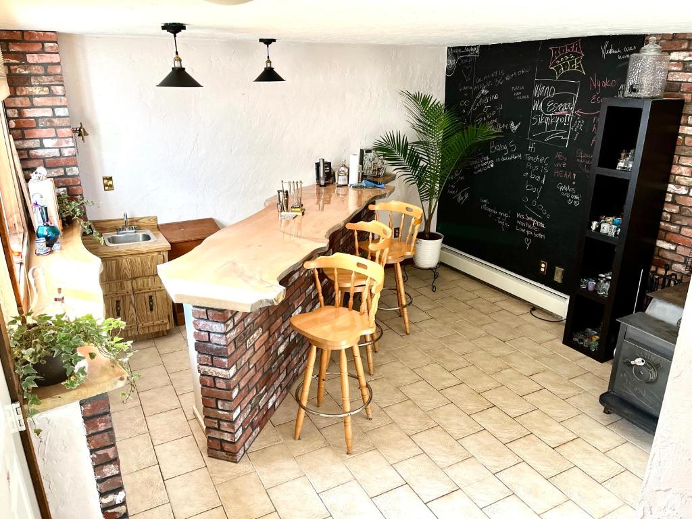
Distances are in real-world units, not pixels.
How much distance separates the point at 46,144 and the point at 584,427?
4.15m

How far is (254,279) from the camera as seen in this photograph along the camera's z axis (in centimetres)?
274

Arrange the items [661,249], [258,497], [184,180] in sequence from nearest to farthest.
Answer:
[258,497] < [661,249] < [184,180]

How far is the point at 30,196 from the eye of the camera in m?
3.56

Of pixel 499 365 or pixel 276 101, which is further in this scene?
pixel 276 101

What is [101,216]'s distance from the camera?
14.7 ft

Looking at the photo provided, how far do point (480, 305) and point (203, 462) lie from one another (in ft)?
9.89

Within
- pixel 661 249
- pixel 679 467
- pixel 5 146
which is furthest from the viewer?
pixel 661 249

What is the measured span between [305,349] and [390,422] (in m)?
0.93

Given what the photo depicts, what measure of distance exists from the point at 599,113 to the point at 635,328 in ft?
5.27

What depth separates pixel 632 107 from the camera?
354cm

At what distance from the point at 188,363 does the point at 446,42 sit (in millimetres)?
3552

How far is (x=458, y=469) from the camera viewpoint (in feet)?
9.87

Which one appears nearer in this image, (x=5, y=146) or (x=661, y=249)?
(x=5, y=146)

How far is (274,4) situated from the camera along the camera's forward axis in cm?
200

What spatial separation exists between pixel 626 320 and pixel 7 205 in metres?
3.89

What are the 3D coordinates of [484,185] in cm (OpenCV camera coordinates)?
(140, -75, 545)

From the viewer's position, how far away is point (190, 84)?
3.29 m

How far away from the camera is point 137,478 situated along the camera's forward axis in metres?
2.94

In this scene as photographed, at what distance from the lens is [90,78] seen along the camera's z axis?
13.7 ft

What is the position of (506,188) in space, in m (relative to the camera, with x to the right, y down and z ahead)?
(1.56, -0.68, 5.20)

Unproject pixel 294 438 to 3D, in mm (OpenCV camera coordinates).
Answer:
(-311, 1079, 3223)
